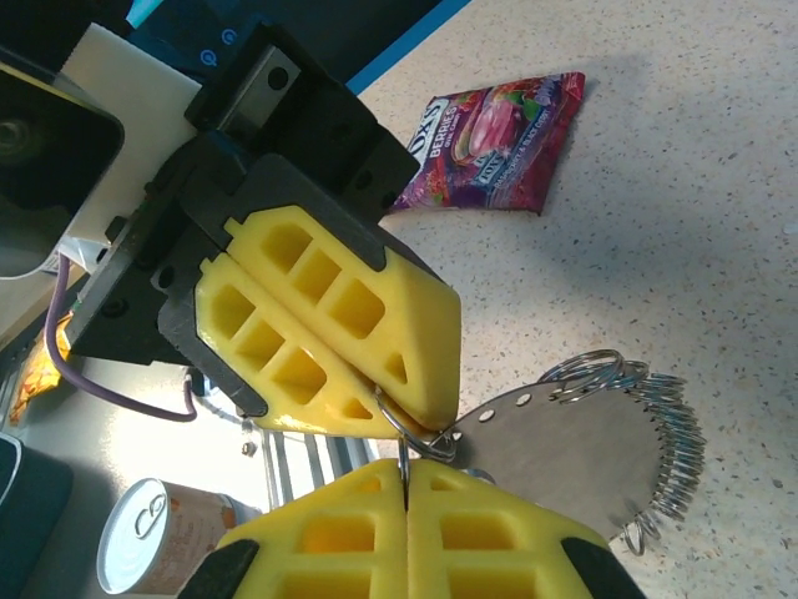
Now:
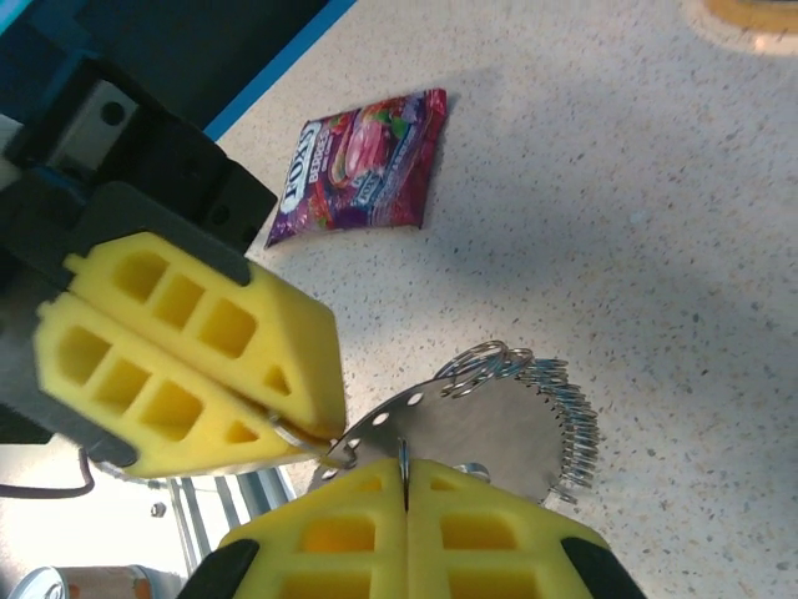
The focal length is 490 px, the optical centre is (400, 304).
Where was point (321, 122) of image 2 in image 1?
[448, 99]
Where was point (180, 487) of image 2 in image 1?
[270, 431]
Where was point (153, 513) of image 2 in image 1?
[244, 451]
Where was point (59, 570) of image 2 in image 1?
[164, 484]
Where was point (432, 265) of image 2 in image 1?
[547, 253]
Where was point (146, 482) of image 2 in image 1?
[241, 422]
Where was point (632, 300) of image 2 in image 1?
[775, 317]
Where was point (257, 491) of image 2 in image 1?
[342, 451]
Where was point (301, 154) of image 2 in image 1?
[424, 128]
